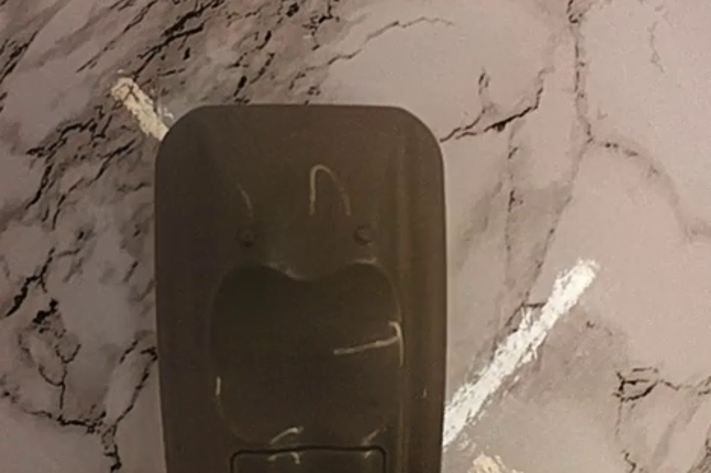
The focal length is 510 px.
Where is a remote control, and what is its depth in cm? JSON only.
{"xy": [300, 346], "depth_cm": 7.6}
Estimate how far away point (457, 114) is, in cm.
9.9
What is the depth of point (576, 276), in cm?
10.0
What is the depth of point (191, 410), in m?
0.08
